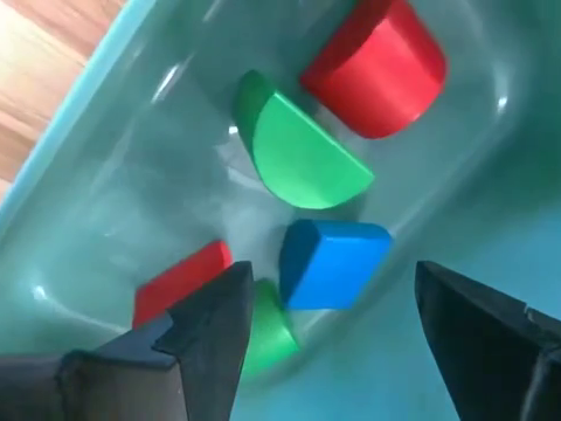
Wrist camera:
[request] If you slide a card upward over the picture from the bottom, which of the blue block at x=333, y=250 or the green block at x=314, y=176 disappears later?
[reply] The green block.
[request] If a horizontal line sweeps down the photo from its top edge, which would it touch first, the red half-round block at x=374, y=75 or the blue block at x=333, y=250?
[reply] The red half-round block.
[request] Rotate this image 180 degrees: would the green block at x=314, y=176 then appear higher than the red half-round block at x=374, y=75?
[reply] Yes.
